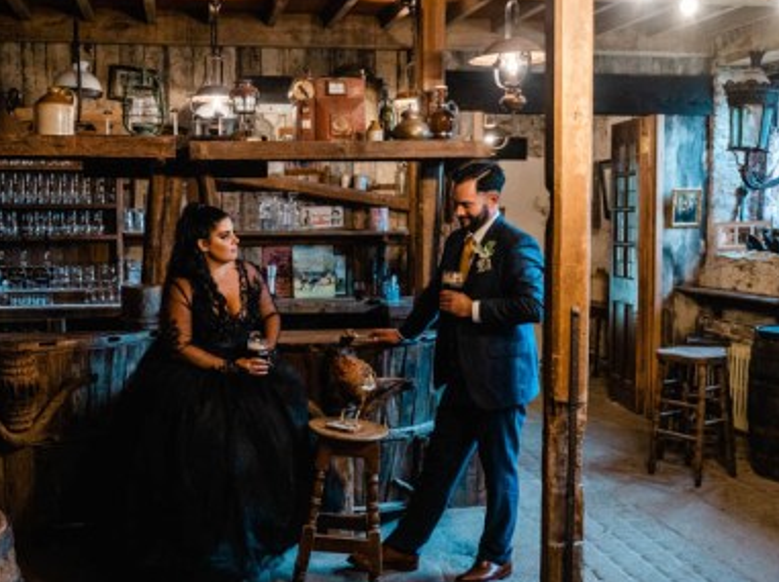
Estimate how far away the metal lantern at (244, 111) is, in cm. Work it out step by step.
Opposite edges: (244, 79), (244, 137)
Physical size ~ 33.7 cm
Apparent size = 137 - 79 = 58 px
Focal length ~ 920 px
Depth = focal length * physical size / apparent size = 920 * 33.7 / 58 = 534.6 cm
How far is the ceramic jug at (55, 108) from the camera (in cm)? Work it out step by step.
Opposite edges: (55, 86), (55, 136)
Physical size ~ 26.8 cm
Apparent size = 136 - 86 = 50 px
Depth = focal length * physical size / apparent size = 920 * 26.8 / 50 = 493.1 cm
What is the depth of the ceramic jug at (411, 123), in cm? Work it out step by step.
Opposite edges: (391, 132), (430, 132)
Physical size ~ 21.8 cm
Apparent size = 430 - 391 = 39 px
Depth = focal length * physical size / apparent size = 920 * 21.8 / 39 = 514.3 cm
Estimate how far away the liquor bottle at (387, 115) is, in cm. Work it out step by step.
Opposite edges: (385, 86), (388, 139)
Physical size ~ 30.8 cm
Apparent size = sqrt((388 - 385)**2 + (139 - 86)**2) = 53 px
Depth = focal length * physical size / apparent size = 920 * 30.8 / 53 = 534.6 cm
